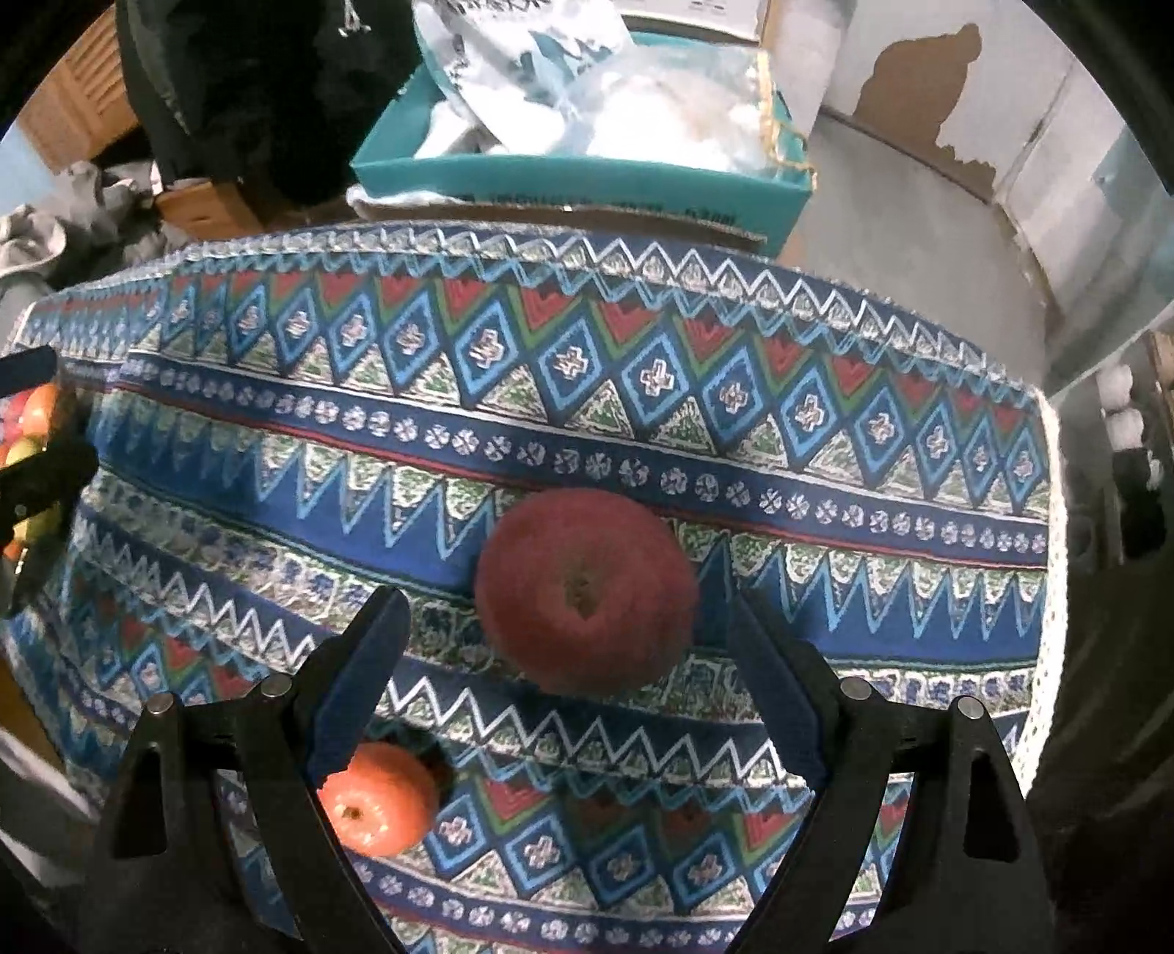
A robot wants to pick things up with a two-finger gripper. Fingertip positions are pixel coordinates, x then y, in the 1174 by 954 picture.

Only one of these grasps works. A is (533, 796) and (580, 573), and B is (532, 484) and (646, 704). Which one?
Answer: B

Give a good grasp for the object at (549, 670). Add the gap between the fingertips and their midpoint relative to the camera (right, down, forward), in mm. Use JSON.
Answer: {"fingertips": [[484, 667], [679, 512]], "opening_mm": 85, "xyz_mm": [5, 39, 147]}

